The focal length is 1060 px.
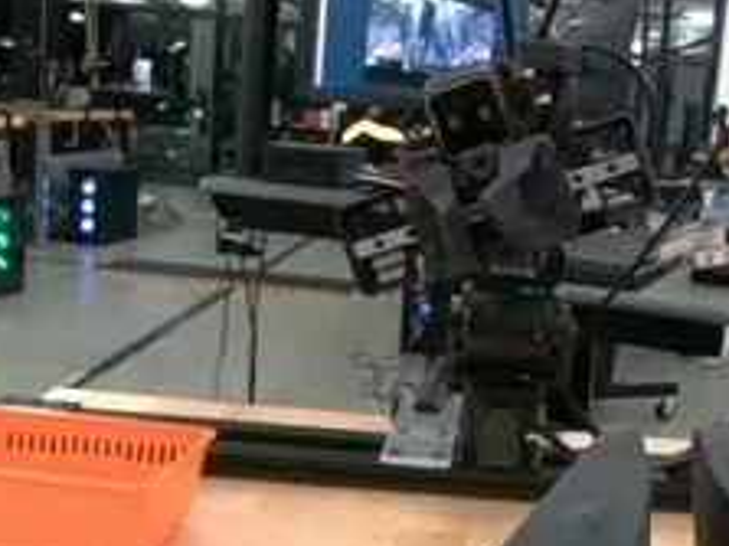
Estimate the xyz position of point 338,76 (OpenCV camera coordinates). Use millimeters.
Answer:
(-27, -256, 1416)

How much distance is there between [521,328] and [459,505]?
13.0 centimetres

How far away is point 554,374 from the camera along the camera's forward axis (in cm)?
76.7

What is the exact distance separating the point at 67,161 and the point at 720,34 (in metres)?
3.176

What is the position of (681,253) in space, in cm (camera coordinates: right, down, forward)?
(42.7, -2.6, 137.8)

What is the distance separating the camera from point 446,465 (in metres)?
0.764

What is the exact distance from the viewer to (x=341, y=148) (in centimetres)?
148.8

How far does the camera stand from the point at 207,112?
5423mm

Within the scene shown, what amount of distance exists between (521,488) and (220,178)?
2.851ft

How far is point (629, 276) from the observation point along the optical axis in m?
1.268

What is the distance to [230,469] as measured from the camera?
0.780 metres

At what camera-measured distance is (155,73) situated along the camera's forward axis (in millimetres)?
5403

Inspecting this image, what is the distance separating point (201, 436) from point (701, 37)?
4.416 m

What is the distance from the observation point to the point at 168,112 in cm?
545.2

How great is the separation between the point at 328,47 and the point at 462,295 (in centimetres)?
71.4

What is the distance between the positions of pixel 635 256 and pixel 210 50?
169.35 inches

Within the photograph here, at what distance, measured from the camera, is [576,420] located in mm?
818

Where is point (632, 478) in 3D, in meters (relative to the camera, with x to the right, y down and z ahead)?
(0.023, 0.018, 0.089)
